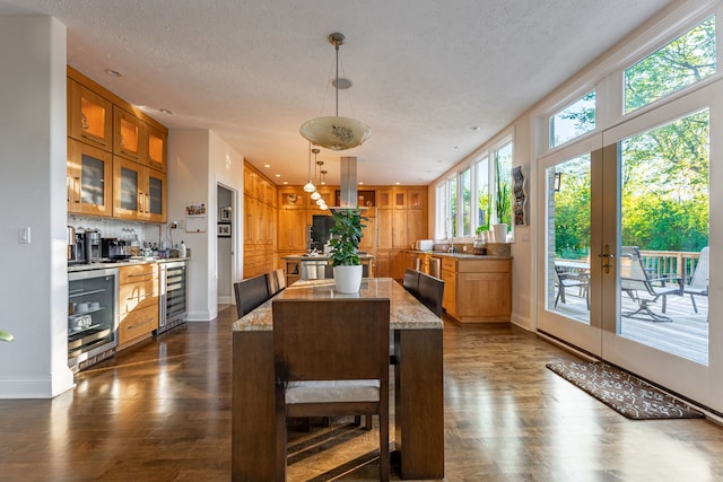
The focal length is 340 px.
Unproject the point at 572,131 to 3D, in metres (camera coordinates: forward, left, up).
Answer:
(3.50, -2.14, 1.12)

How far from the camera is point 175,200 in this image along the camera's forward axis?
471cm

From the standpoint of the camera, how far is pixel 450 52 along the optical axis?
284 centimetres

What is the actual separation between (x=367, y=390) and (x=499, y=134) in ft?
15.2

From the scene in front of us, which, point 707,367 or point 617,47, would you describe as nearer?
point 707,367

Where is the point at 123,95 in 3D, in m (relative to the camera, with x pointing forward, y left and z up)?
(3.67, 2.54, 1.55)

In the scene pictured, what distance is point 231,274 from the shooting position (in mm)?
5863

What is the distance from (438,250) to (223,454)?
22.1ft

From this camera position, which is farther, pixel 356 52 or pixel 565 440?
pixel 356 52

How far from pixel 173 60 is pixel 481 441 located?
365cm

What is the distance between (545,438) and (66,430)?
106 inches

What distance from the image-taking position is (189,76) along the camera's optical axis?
324 centimetres

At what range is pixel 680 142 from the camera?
2.34 m

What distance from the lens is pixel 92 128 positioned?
339 cm

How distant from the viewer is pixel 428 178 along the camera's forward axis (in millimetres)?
8508

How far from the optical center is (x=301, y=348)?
133cm

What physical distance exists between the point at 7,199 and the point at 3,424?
149 centimetres

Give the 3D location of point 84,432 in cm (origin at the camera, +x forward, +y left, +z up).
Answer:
(194, 157, -109)

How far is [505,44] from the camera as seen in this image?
2.74 m

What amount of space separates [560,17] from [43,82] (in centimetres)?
371

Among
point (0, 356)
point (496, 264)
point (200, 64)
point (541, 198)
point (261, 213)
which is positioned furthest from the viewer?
point (261, 213)

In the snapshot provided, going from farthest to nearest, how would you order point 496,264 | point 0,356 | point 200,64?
point 496,264 → point 200,64 → point 0,356

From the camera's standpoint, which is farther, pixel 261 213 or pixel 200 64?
pixel 261 213
